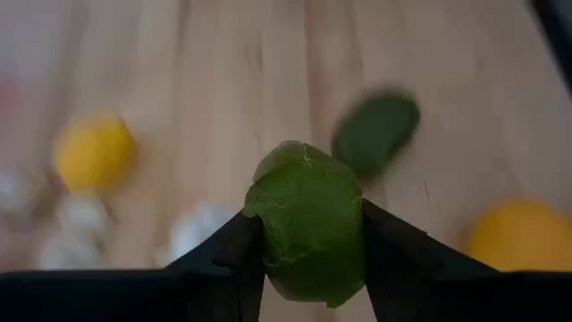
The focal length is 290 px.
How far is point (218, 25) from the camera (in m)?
0.310
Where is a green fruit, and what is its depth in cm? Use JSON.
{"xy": [305, 192], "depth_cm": 9.2}
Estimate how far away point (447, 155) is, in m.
0.221
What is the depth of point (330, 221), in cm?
9.0
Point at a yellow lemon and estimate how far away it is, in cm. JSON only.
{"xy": [94, 153], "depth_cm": 23.0}
